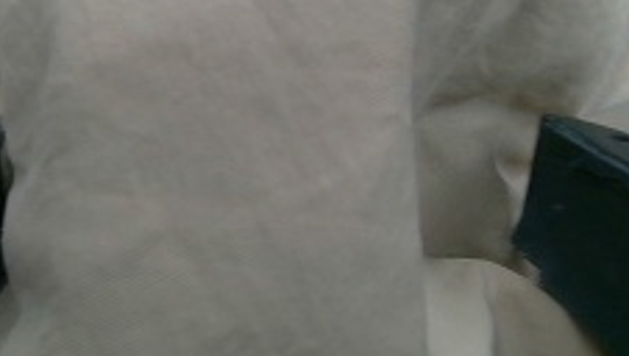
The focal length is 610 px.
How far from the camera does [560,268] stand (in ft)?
0.30

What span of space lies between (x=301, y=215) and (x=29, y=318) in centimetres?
2.2

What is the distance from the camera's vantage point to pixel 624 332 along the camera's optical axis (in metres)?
0.08

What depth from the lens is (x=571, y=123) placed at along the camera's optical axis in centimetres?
9.3

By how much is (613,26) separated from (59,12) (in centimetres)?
7.1

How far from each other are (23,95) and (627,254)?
7.3cm

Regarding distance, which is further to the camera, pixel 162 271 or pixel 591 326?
pixel 591 326

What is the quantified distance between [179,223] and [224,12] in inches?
0.66

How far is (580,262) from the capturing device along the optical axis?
8.9 centimetres

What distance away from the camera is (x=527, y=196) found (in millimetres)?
97

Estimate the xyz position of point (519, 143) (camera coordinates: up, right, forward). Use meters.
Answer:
(0.006, 0.031, 0.099)

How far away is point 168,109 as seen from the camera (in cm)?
4.4

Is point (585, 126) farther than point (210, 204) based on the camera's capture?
Yes

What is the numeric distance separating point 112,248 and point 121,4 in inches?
0.77

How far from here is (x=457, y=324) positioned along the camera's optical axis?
3.12 inches

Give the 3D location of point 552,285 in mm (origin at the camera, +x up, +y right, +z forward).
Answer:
(-15, 33, 94)

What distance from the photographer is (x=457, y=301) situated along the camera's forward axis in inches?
3.22

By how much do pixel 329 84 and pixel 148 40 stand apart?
0.01m

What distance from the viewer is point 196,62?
0.147 ft

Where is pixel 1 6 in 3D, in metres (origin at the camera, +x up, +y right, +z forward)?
(0.016, -0.029, 0.052)

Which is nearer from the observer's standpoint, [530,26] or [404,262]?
[404,262]
